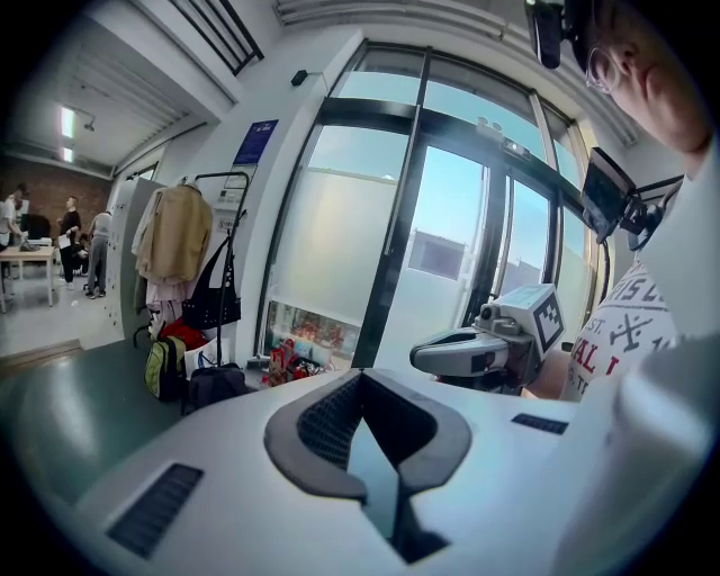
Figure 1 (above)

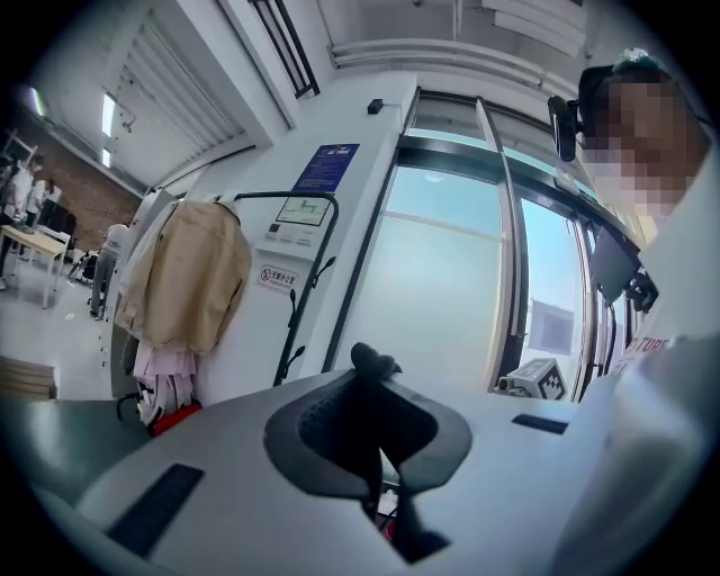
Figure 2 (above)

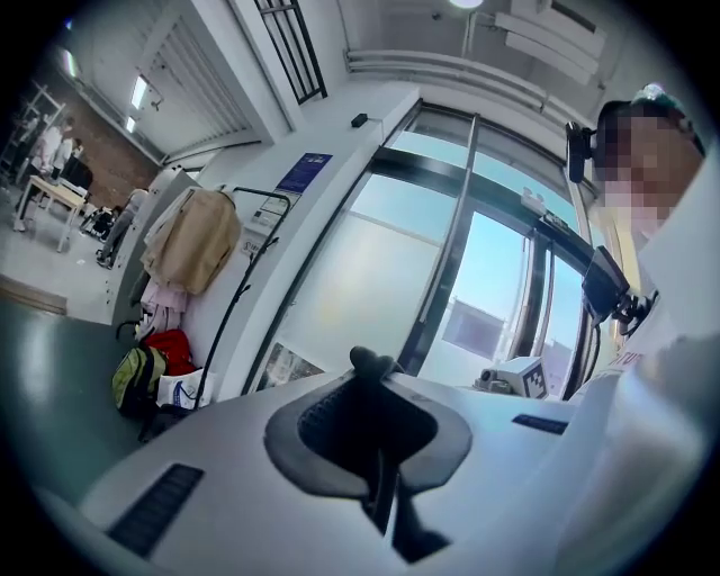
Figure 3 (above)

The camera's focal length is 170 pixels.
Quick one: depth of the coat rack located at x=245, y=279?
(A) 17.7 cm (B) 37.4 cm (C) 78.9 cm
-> (C) 78.9 cm
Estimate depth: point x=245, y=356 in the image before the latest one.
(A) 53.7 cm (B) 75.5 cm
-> (B) 75.5 cm
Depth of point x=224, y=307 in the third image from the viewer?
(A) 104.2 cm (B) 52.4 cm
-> (A) 104.2 cm
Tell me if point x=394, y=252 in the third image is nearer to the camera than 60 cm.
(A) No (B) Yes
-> (A) No
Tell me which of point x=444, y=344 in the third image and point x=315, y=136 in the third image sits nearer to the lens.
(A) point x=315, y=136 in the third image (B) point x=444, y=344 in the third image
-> (B) point x=444, y=344 in the third image
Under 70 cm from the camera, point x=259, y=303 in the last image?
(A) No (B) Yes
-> (A) No
